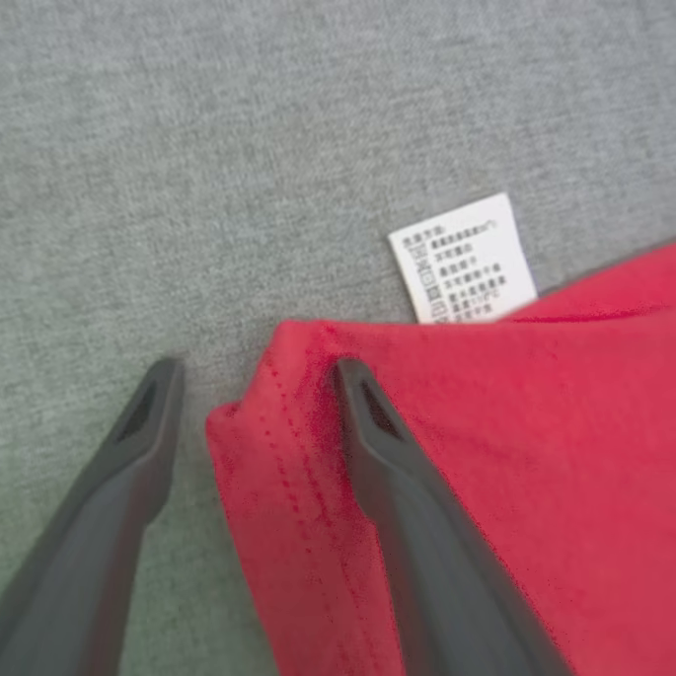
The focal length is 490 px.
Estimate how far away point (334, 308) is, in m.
0.097
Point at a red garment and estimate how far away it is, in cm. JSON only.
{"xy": [656, 422], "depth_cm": 10.0}
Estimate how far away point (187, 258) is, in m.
0.095
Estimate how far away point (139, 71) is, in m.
0.096
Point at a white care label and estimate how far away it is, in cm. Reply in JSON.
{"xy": [459, 250], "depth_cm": 9.7}
